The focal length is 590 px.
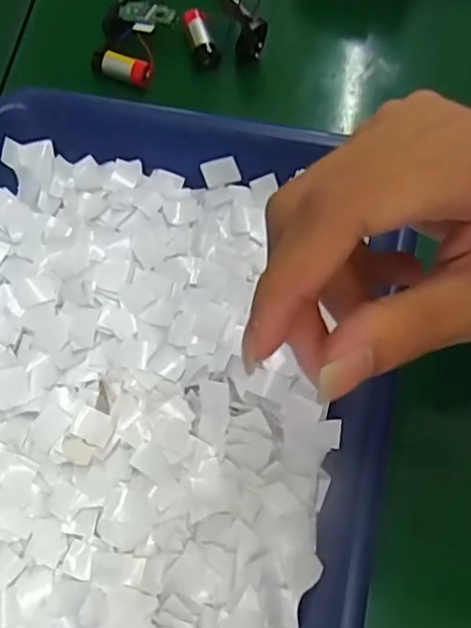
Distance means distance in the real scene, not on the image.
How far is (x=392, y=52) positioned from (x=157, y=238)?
250 millimetres

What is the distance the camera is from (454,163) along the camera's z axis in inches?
5.81

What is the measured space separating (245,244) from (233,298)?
3.7cm

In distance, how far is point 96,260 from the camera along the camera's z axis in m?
0.320

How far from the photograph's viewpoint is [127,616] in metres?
0.258

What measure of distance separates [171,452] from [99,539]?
5.0 cm

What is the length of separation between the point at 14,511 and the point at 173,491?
7.5cm

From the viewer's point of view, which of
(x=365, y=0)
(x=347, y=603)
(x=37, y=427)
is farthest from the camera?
(x=365, y=0)

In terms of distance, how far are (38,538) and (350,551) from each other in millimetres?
142

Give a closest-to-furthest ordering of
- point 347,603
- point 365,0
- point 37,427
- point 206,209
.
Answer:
point 347,603 < point 37,427 < point 206,209 < point 365,0

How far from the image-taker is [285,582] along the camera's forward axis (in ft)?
0.872

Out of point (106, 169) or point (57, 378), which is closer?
point (57, 378)

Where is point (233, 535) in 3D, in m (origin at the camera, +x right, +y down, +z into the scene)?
(-0.001, 0.101, 0.273)

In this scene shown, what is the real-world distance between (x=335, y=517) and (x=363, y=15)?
1.136 ft

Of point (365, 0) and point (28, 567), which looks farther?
point (365, 0)

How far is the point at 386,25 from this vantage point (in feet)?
1.398

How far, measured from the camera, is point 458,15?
406mm

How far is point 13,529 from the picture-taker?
273mm

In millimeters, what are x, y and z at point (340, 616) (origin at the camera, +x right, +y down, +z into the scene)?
(44, 129, 256)

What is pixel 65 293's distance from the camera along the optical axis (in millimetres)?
317

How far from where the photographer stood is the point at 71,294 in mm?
316

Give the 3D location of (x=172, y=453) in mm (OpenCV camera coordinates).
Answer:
(-31, 67, 285)

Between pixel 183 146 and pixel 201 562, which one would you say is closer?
pixel 201 562
